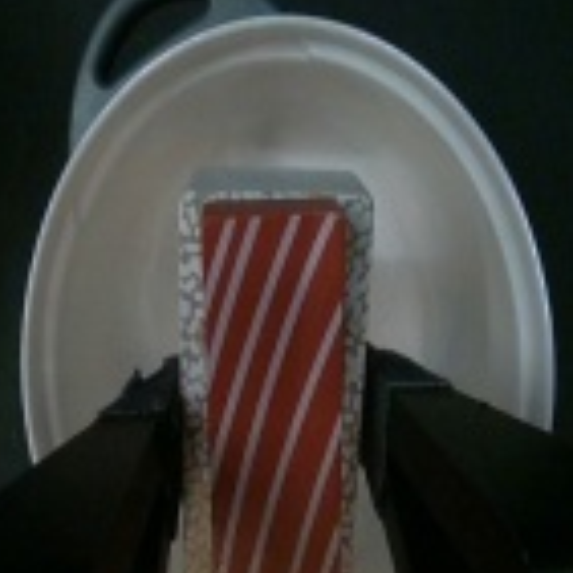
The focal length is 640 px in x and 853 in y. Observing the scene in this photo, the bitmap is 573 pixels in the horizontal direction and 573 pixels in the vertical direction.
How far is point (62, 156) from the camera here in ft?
0.656

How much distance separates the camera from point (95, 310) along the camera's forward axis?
16.4cm

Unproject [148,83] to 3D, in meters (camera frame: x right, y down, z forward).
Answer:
(-0.032, -0.035, 0.144)

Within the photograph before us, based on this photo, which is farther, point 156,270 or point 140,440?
point 156,270

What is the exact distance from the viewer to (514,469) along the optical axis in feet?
0.294

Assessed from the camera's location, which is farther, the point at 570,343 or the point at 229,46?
the point at 570,343

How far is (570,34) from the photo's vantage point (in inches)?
7.33

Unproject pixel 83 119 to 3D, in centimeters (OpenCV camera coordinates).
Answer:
(-4.9, -3.0, 15.2)

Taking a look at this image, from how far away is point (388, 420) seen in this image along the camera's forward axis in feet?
0.391

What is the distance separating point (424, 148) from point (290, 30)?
3.7cm

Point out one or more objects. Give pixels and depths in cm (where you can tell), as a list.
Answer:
- pot (465, 278): 15.8 cm
- salmon sushi (282, 400)

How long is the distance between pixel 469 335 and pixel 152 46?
0.095 meters

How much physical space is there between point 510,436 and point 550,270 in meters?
0.102

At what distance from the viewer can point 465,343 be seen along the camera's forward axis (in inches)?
6.40

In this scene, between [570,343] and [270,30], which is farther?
[570,343]

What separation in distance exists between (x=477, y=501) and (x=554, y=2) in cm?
13.9

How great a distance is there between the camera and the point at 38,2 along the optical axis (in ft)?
0.653

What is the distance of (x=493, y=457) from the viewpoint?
93 mm
